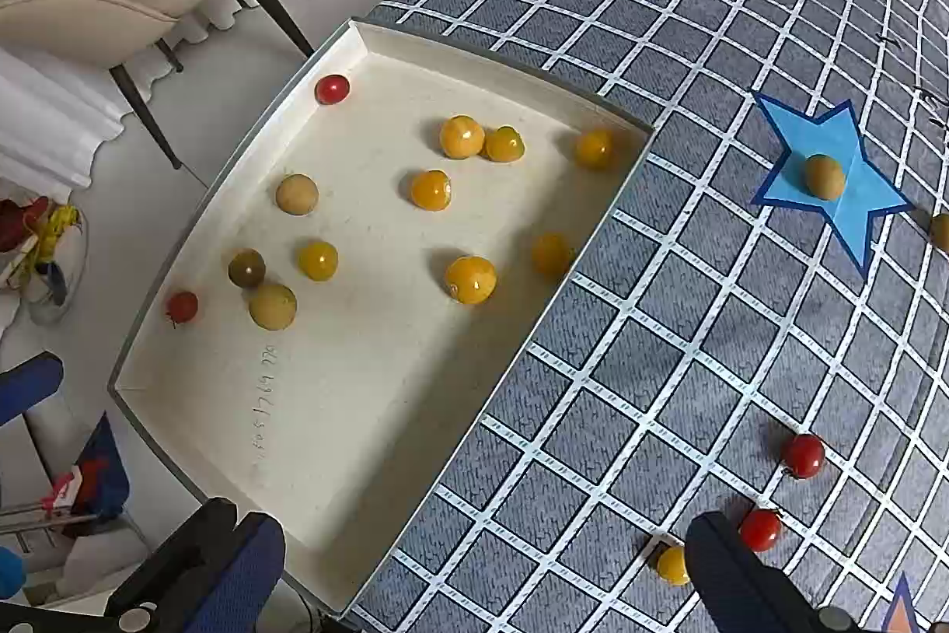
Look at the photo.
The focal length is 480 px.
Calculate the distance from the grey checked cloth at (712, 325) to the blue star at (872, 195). ~0.157 m.
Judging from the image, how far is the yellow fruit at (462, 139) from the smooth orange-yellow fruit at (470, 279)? ~0.080 m.
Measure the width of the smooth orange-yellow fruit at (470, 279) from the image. ~0.025 m.
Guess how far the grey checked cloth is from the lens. ~0.223 m.
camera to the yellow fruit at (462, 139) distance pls ~0.228 m.
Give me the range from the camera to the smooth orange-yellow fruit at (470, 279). ~0.220 m.
